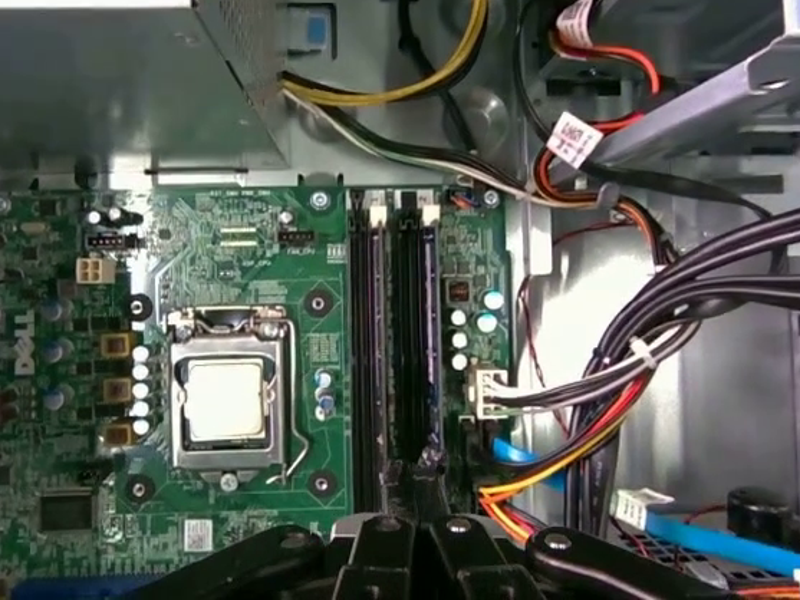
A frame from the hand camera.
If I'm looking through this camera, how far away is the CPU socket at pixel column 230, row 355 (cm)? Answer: 23.2
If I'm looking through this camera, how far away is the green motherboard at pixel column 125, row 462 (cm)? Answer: 23.3
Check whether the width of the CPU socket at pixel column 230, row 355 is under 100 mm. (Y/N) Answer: Y
